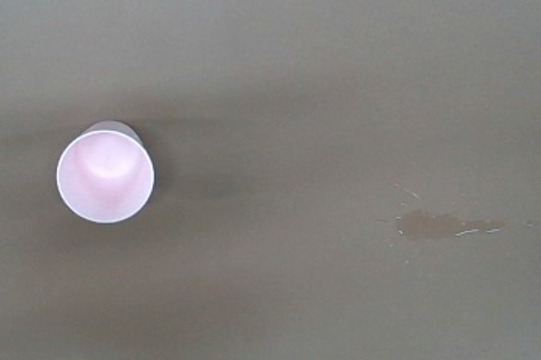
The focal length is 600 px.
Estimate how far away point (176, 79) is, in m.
0.538
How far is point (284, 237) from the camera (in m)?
0.591
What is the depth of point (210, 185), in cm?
57.0
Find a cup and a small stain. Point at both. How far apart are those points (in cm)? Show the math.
Cup: pixel (107, 176), depth ≈ 54.6 cm
Small stain: pixel (421, 225), depth ≈ 60.0 cm
Gap across the image ≈ 31.3 cm
Depth gap = 60.0 - 54.6 = 5.4 cm
Distance = √(gap across the image² + depth gap²) = √(31.3² + 5.4²) = 31.8 cm
